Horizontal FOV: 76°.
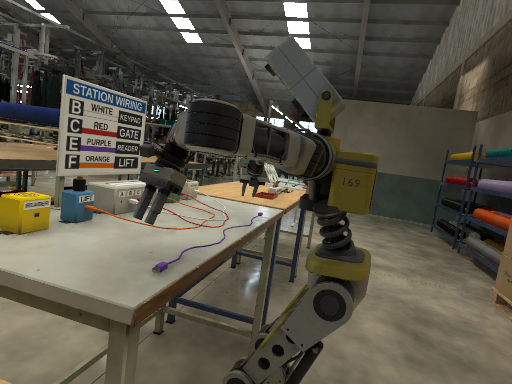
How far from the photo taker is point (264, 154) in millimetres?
616

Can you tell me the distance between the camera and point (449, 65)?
35.796ft

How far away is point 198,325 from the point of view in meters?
2.086

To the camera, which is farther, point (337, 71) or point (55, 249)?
point (337, 71)

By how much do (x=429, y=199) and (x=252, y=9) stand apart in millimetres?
10482

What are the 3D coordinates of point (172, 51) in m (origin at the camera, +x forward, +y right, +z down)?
(18.140, -4.600, -7.740)

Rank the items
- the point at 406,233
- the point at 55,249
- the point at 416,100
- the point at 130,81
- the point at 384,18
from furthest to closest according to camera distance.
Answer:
1. the point at 416,100
2. the point at 130,81
3. the point at 384,18
4. the point at 406,233
5. the point at 55,249

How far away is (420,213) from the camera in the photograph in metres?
8.149

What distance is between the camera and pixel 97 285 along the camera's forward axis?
1.933 ft

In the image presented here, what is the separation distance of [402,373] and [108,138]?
1977 millimetres

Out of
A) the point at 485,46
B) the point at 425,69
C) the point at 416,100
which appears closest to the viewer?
the point at 485,46

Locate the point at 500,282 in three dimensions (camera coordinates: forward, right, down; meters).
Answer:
(3.165, 2.350, 0.870)

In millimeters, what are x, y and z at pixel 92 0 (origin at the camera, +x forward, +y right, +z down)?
(15272, -7583, -8882)

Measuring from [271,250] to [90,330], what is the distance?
3.752 feet

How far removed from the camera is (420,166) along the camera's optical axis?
8.071 metres

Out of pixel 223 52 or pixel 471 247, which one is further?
pixel 223 52

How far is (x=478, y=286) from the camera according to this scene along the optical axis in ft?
12.172

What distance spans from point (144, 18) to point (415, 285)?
55.616 feet

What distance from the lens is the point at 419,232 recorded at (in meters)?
6.755

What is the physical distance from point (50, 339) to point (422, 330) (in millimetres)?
2447

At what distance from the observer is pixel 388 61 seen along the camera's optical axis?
591.75 inches

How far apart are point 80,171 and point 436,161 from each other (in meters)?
8.472
